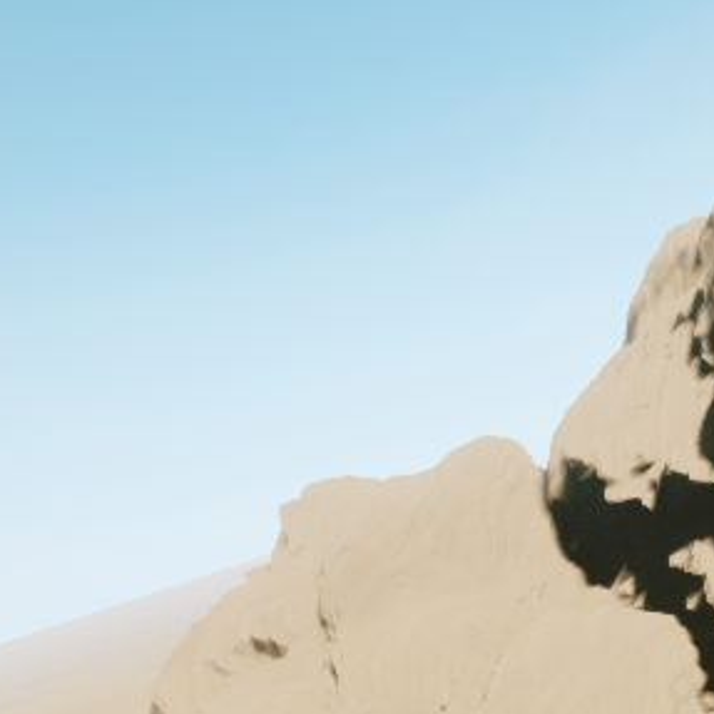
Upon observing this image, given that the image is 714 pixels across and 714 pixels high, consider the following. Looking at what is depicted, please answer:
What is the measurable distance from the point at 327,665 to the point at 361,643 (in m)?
4.79

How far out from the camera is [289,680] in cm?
6181

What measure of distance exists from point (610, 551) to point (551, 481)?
26.1 ft

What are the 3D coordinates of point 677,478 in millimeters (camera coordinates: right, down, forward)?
(22216, 8455, 51684)

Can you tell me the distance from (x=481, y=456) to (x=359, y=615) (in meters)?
19.2

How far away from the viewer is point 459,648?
183ft

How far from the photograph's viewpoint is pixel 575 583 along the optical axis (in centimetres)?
6288

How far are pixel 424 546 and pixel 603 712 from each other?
22632mm

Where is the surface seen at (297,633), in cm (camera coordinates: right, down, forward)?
(-472, 2295, 6581)

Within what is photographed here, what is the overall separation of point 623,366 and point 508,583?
816 inches

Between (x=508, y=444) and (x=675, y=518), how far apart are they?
21340 millimetres

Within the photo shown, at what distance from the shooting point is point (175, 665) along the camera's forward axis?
69393 mm

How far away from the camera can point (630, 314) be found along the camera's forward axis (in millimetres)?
68070

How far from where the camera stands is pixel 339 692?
56.5 meters

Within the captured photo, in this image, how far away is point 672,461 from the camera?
168 ft

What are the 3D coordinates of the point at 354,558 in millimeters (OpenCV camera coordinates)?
(-38, 16512, 64494)

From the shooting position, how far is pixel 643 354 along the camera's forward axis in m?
62.4

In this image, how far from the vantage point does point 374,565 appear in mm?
64877
